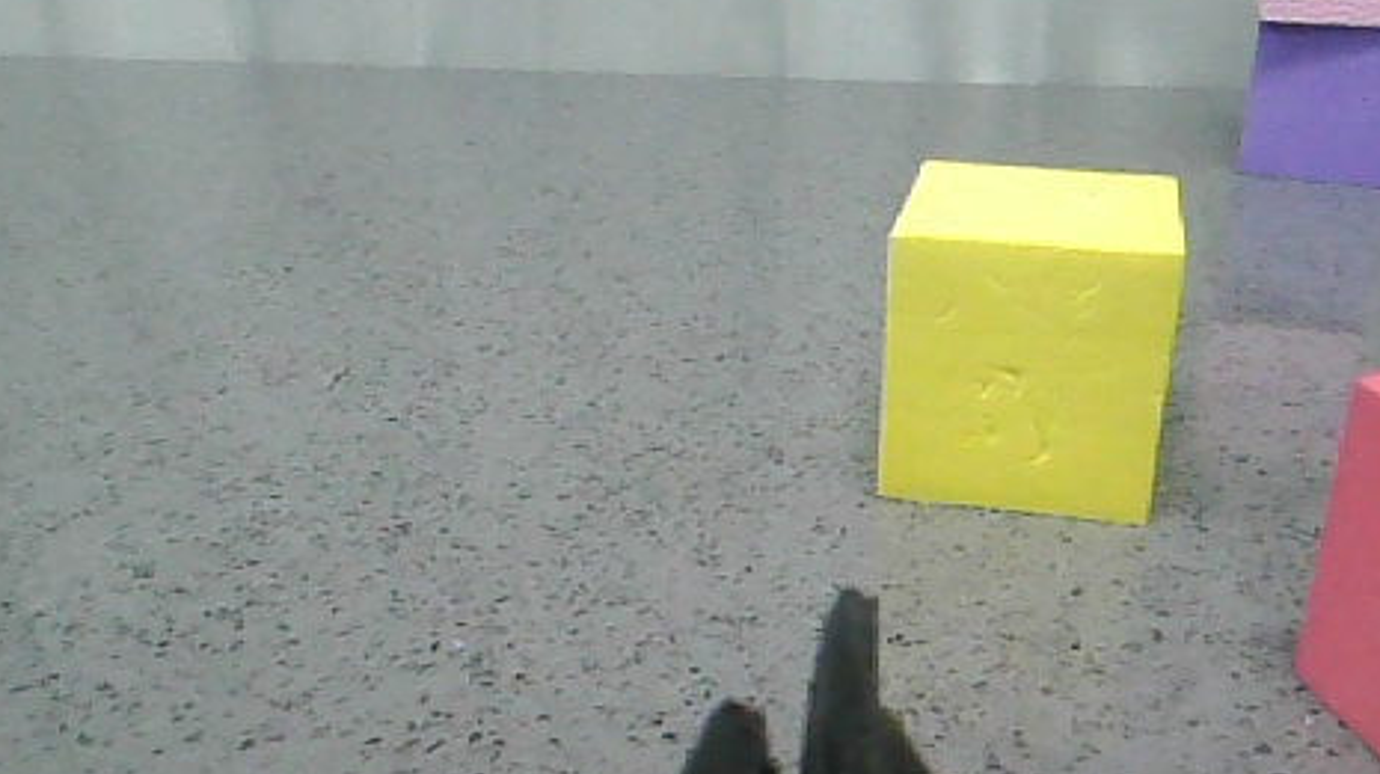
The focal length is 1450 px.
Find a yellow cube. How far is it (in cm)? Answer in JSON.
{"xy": [1037, 280], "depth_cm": 29.7}
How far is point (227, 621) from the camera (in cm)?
27.7
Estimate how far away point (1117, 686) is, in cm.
26.2
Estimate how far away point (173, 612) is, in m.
0.279
